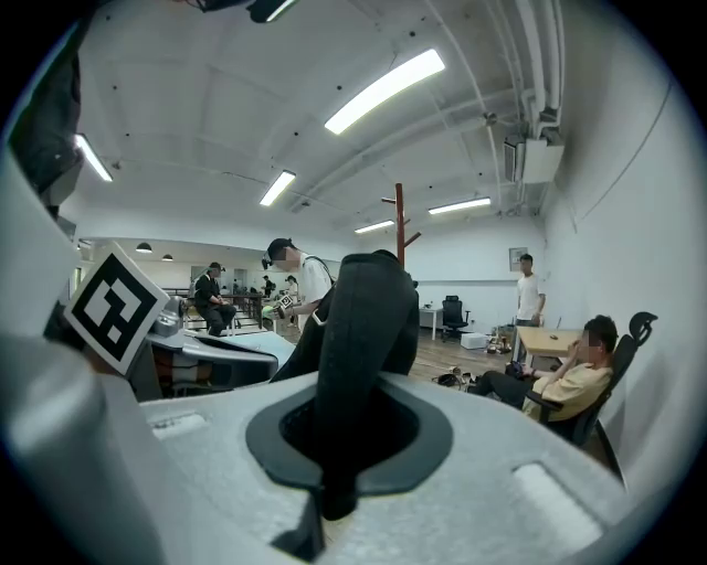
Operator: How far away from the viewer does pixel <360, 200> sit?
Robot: Around 3.834 metres.
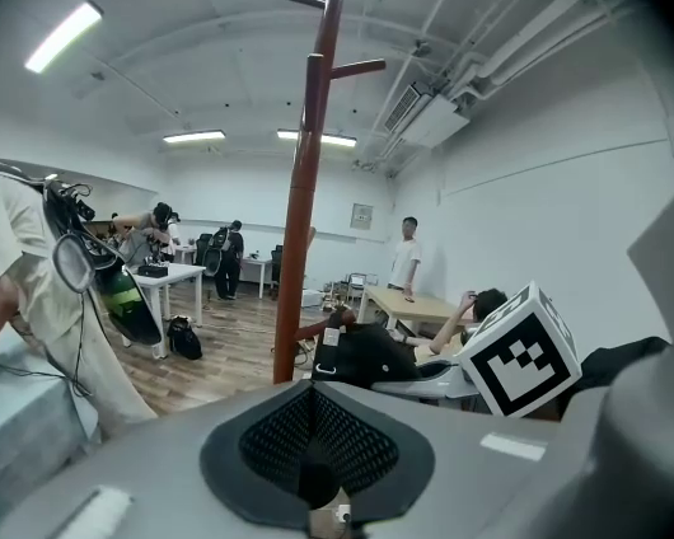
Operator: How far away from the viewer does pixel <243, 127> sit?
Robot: Around 2.928 metres.
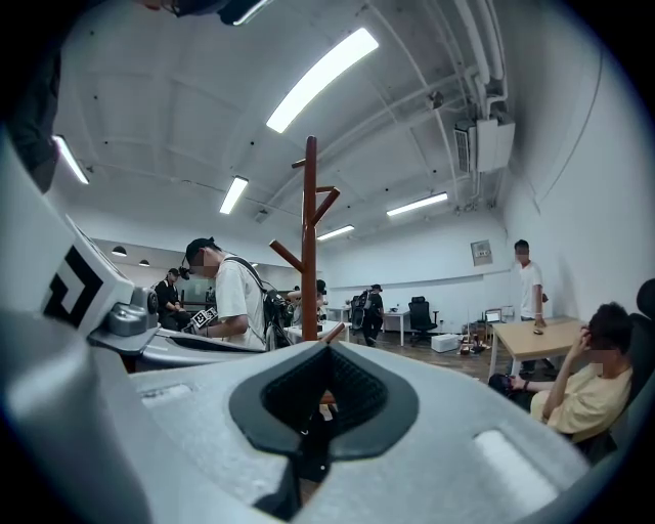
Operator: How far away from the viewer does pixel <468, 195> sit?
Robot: Around 2.606 metres.
